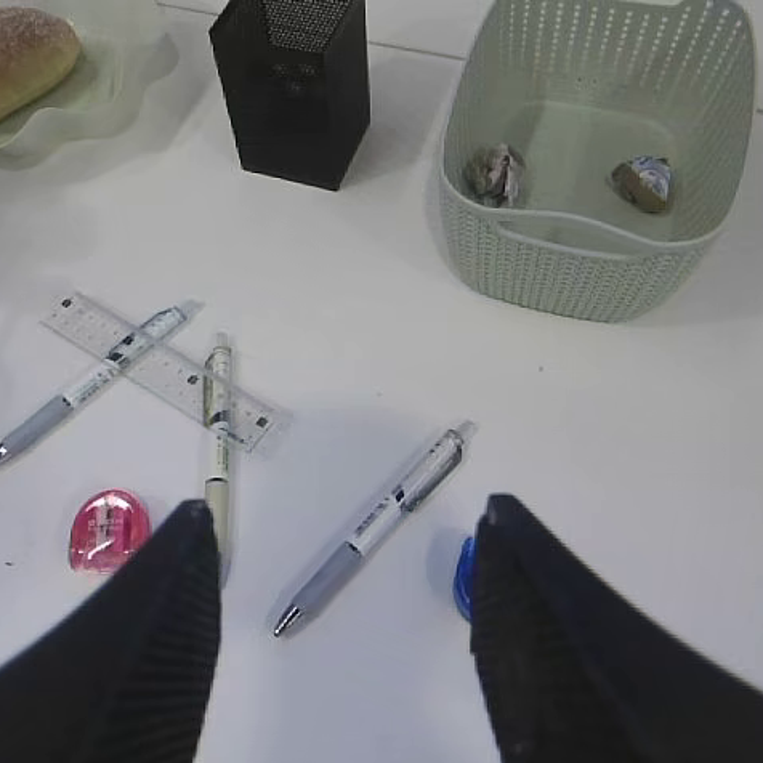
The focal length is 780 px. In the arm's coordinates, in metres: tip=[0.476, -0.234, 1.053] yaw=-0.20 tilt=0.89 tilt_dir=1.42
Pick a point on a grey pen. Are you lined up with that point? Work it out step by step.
Grey pen: at (377, 510)
Spot straight below the gripper: (373, 669)
Offset right in the picture ≈ 0.005 m
Offset up in the picture ≈ 0.076 m
Picture right, in the arm's axes = (cos(yaw), sin(yaw)) = (cos(-0.20), sin(-0.20)) = (0.980, -0.199)
Picture up, in the arm's axes = (-sin(yaw), cos(yaw)) = (0.199, 0.980)
Move = offset right × picture right + offset up × picture up = 0.005 × (0.980, -0.199) + 0.076 × (0.199, 0.980) = (0.020, 0.073) m
Target = tip + move = (0.476, -0.234) + (0.020, 0.073) = (0.496, -0.161) m
Length of the move = √(0.020² + 0.073²) = 0.076 m
Lined up (within 0.02 m)? 0.076 ≥ 0.02, so no
